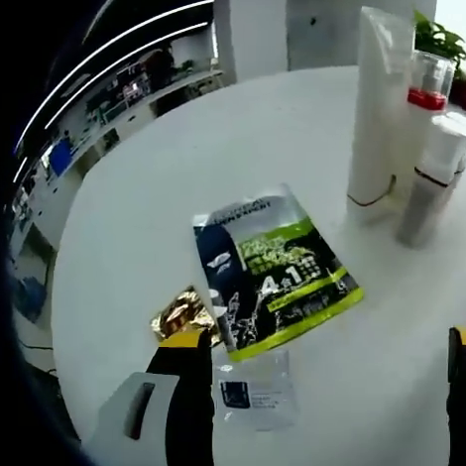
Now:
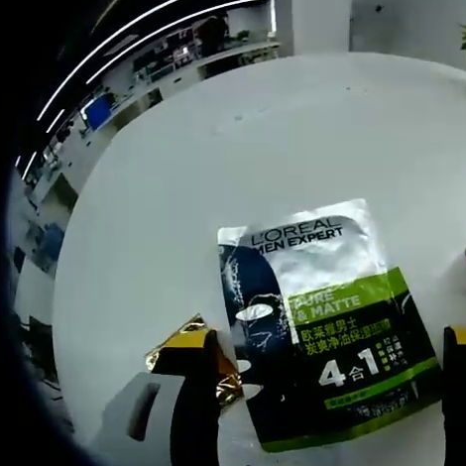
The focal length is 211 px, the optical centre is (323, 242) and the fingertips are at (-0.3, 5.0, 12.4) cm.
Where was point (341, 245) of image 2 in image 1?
[270, 211]
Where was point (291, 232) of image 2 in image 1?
[238, 210]
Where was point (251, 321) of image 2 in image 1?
[218, 266]
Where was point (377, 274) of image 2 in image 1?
[295, 222]
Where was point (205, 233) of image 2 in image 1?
[180, 222]
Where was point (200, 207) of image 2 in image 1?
[175, 209]
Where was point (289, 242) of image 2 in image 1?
[237, 216]
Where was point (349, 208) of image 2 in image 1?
[274, 191]
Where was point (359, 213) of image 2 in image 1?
[281, 192]
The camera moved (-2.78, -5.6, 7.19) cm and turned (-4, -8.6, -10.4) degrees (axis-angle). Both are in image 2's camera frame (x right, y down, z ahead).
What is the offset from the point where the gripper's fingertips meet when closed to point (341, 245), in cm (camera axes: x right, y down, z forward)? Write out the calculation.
Same point in image 1: (270, 211)
Lens distortion: small
Without the rotation = (270, 211) rotated by (4, 8.6, 10.4) degrees = (310, 191)
Disparity in y = 191 - 245 = -54 px
Pixels from centre = 191 - 242 = -51 px
Depth = (focal length × move down - pixels from centre × move ahead) / disparity = (211 × (-5.6) - (-51) × 7.19) / (-54) = (-1181.6 - (-366.69)) / (-54) = -814.91 / (-54) = 15.1 cm
Right of the camera = (x - centre x) × depth / focal length = (341 - 323) × 15.1 / 211 = 1.3 cm
Down from the camera = (y - centre y) × depth / focal length = (245 - 242) × 15.1 / 211 = 0.2 cm
From the fingertips = (right, down, depth) - fingertips = (1.3, 0.2, 15.1) - (-0.3, 5.0, 12.4) = (1.6, -4.8, 2.7) cm
Between the fingers? no
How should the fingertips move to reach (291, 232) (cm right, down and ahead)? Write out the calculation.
Same point in image 1: (238, 210)
Lens distortion: too large to triangulate
Depth ≈ 14.9 cm
Right of the camera = (x - centre x) × depth / focal length = (291 - 323) × 14.9 / 211 = -2.3 cm
Down from the camera = (y - centre y) × depth / focal length = (232 - 242) × 14.9 / 211 = -0.7 cm
From the fingertips = (right, down, depth) - fingertips = (-2.3, -0.7, 14.9) - (-0.3, 5.0, 12.4) = (-2.0, -5.7, 2.5) cm
Between the fingers? no
